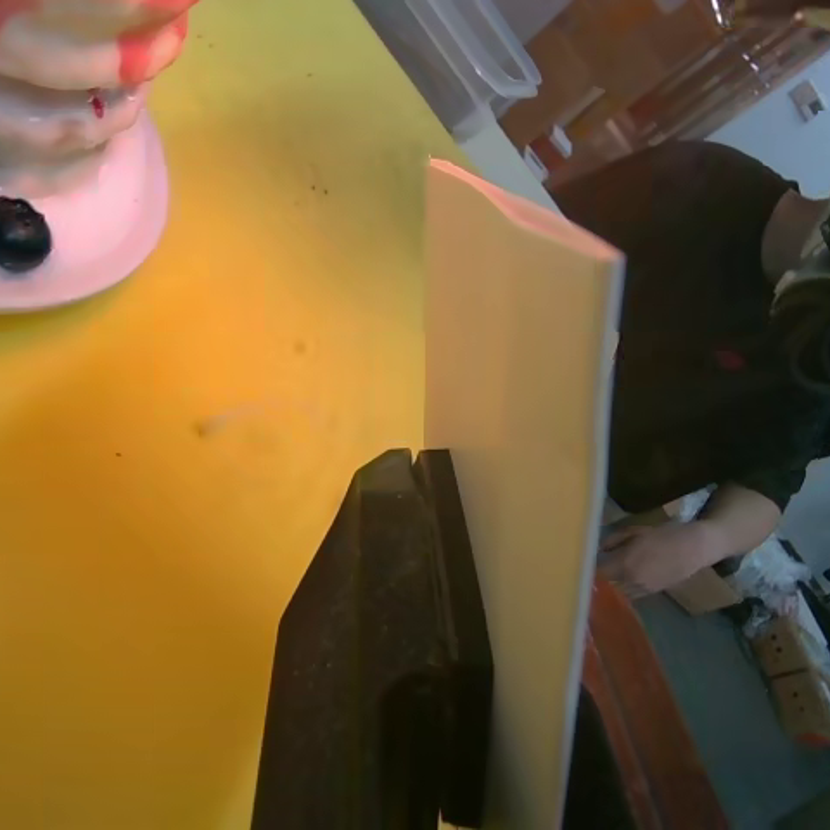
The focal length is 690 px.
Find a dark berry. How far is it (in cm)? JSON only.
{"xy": [16, 237], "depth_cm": 11.5}
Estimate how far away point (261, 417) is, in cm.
16.2
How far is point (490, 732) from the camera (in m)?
0.058
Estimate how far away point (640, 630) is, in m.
0.064
